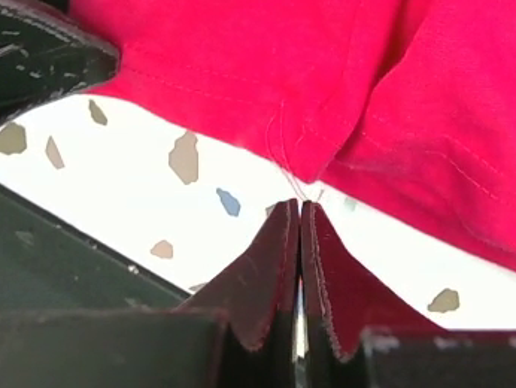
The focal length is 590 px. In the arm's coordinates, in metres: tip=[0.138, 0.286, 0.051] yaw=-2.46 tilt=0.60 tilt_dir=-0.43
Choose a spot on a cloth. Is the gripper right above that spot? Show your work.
Cloth: at (470, 2)
Going straight down, the gripper lands at: (330, 173)
Offset right in the image ≈ 0.036 m
Offset up in the image ≈ 0.053 m
Image right, in the arm's axes = (cos(yaw), sin(yaw)) = (cos(-2.46), sin(-2.46)) = (-0.777, -0.630)
Image up, in the arm's axes = (-sin(yaw), cos(yaw)) = (0.630, -0.777)
Move = offset right * image right + offset up * image up = 0.036 * (-0.777, -0.630) + 0.053 * (0.630, -0.777) = (0.005, -0.064) m
Target = tip + move = (0.138, 0.286) + (0.005, -0.064) = (0.143, 0.222) m
Length of the move = sqrt(0.005^2 + (-0.064)^2) = 0.064 m
Lined up (within 0.02 m)? 0.064 >= 0.02, so no
